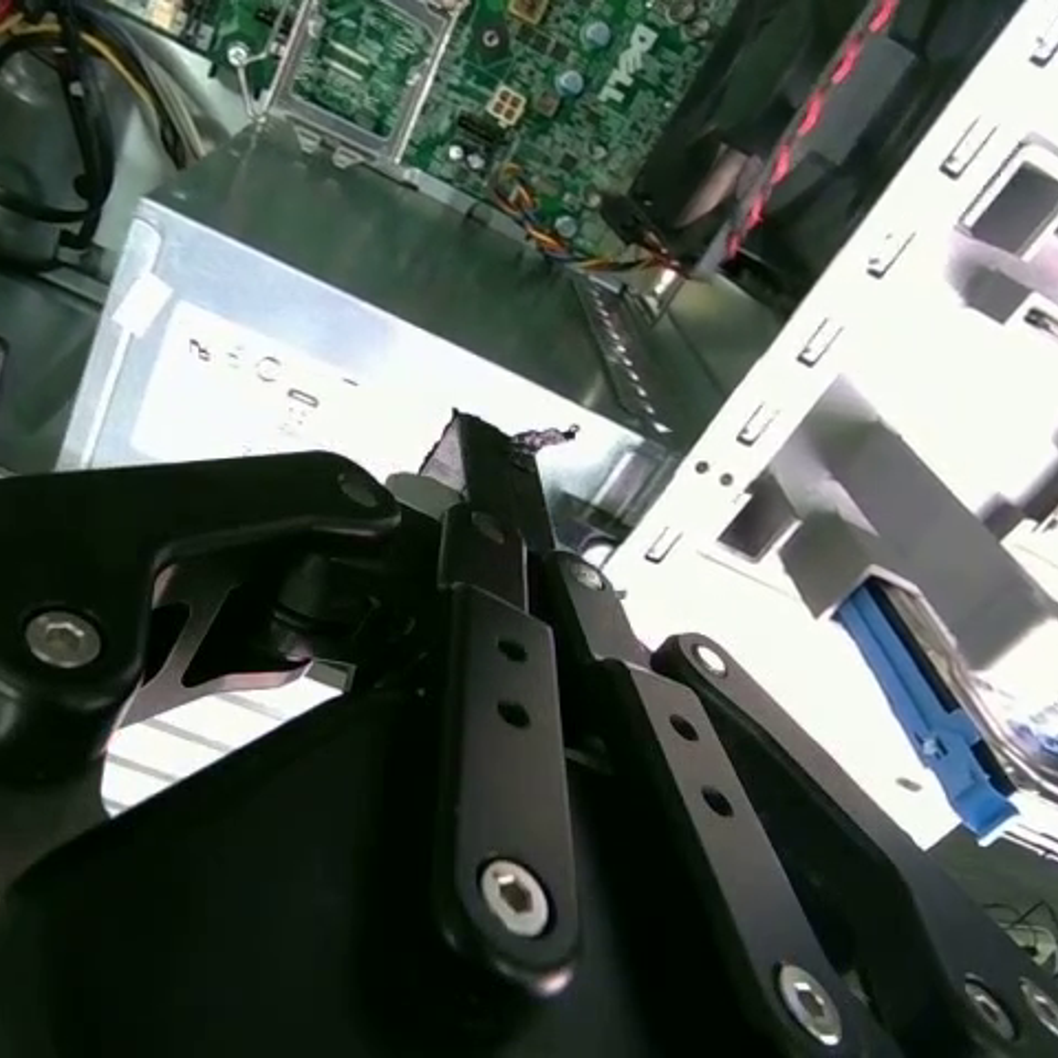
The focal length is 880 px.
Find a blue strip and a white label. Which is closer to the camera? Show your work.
Blue strip: pixel (944, 737), depth ≈ 30.7 cm
White label: pixel (230, 391), depth ≈ 21.5 cm
Comparison: 21.5 < 30.7
Closer to the camera: white label
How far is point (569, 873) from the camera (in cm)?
6.7
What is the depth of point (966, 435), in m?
0.377
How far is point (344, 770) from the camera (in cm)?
7.8
